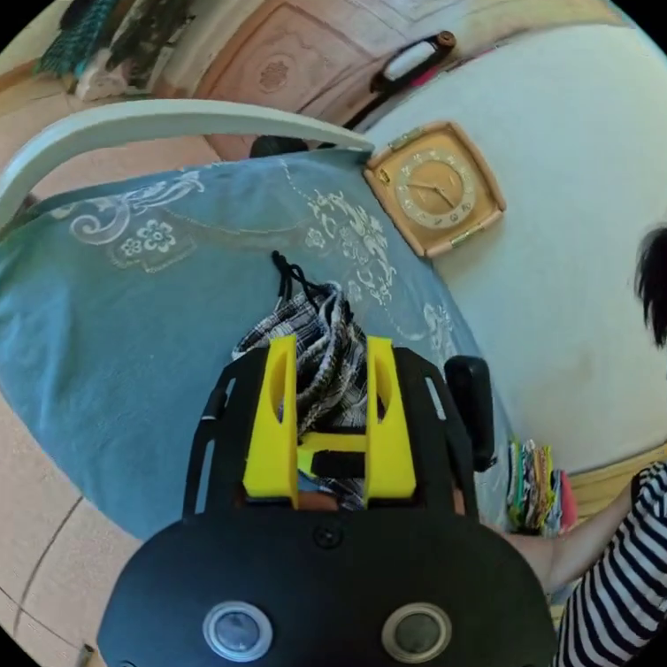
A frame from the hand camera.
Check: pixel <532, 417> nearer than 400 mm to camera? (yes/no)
no
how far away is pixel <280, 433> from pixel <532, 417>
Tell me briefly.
About 1395 mm.
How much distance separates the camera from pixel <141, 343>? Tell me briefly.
Looks like 156 mm.
